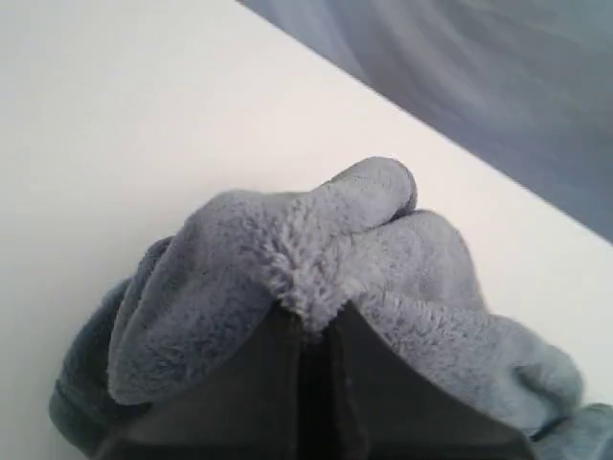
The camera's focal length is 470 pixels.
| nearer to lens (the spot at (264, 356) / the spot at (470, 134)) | spot at (264, 356) |
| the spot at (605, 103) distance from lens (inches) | 33 |
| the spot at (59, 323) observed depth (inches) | 13 |
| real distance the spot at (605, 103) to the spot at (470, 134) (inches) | 11 |
